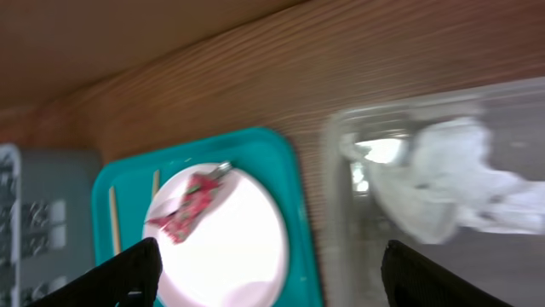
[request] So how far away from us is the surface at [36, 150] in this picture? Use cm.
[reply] 34.4 centimeters
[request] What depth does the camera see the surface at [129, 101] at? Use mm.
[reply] 400 millimeters
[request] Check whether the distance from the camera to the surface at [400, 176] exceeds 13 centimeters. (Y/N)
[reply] Y
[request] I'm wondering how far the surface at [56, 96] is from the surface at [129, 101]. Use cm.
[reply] 14.6 centimeters
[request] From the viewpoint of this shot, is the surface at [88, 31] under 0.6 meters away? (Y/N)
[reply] Y
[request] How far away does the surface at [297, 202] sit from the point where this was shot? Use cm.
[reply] 29.4 centimeters
